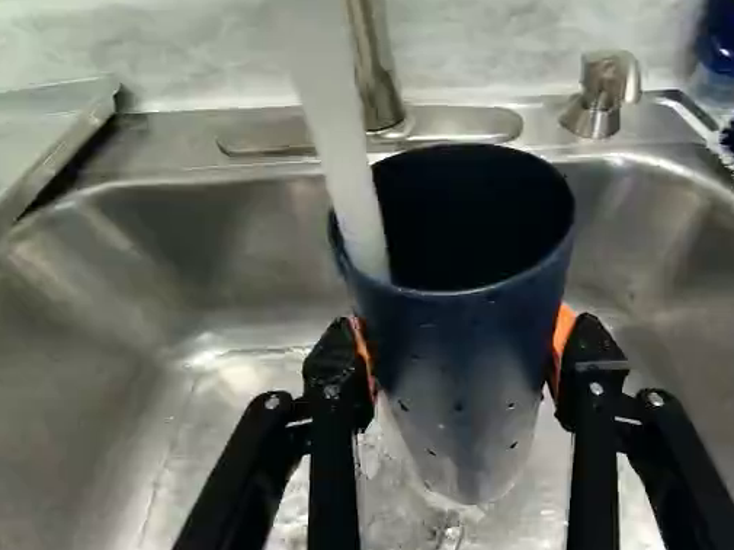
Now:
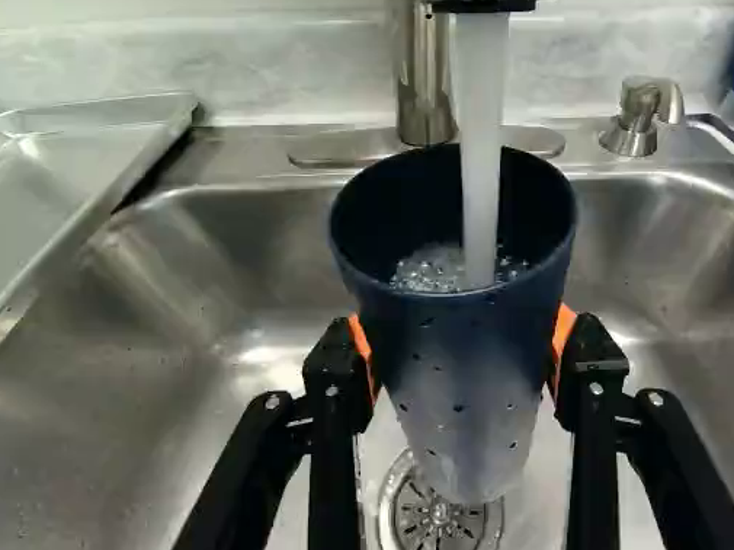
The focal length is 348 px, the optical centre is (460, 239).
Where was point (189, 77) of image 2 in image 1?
[109, 60]
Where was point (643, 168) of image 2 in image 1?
[605, 150]
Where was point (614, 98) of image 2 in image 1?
[575, 73]
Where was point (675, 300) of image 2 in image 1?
[640, 285]
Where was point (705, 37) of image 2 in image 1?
[673, 5]
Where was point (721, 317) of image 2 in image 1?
[685, 303]
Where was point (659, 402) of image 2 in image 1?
on the gripper
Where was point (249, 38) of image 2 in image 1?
[172, 13]
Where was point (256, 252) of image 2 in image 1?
[195, 250]
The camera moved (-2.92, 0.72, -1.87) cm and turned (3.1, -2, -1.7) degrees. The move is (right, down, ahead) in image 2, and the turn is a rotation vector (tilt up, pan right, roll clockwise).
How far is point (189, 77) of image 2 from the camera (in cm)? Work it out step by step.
Match in image 1: (109, 60)
Lens distortion: too large to triangulate
Depth by eye ≈ 34.8 cm
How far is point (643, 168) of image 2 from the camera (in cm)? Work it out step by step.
Match in image 1: (605, 150)
Lens distortion: small
With the camera's turn undone = (605, 150) rotated by (-3.1, 2, 1.7) degrees = (620, 173)
Disparity in x = 620 − 643 = -23 px
Pixels from centre = 620 − 460 = 160 px
Depth = (focal length × move right − pixels from centre × move ahead) / disparity = (348 × (-2.92) − 160 × (-1.87)) / (-23) = (-1016.16 − (-299.2)) / (-23) = -716.96 / (-23) = 31.2 cm
